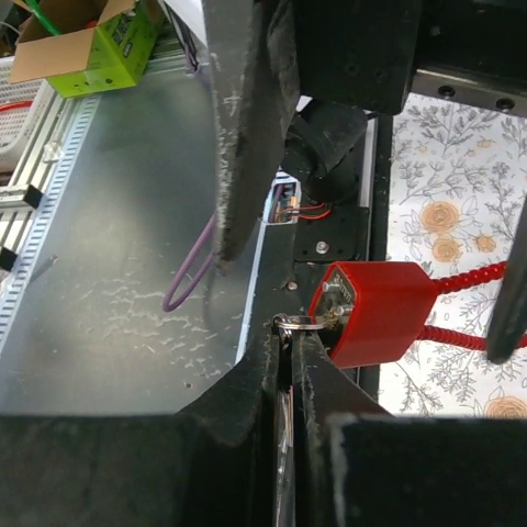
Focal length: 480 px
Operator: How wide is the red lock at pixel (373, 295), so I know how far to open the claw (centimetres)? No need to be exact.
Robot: roughly 3 cm
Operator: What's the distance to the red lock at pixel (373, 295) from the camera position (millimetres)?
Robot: Somewhere near 132 mm.
